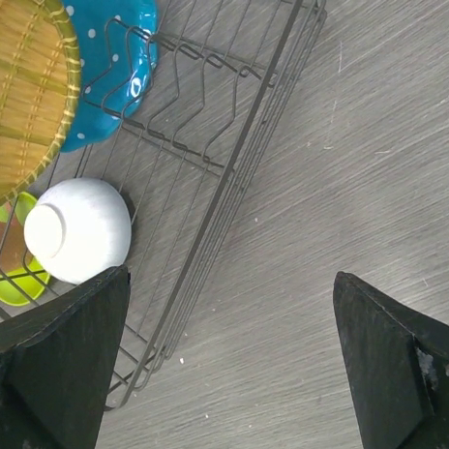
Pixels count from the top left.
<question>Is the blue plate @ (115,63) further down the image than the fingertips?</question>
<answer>No.</answer>
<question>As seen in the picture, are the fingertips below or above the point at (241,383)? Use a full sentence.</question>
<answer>In the picture, the fingertips are above the point at (241,383).</answer>
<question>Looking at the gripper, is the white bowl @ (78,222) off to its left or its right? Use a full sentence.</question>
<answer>Compared with the jaws, the white bowl @ (78,222) is off to the left.</answer>
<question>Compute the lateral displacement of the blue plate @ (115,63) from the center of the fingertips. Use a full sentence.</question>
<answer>Lining my fingers up with the blue plate takes a sideways move of 12.2cm to the left.</answer>
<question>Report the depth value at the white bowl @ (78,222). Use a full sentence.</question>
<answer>The image puts the white bowl @ (78,222) at a depth of 41.1cm.</answer>
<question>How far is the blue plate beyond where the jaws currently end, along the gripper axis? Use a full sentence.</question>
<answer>The along-axis distance from the fingertips to the blue plate works out to 32.3cm.</answer>
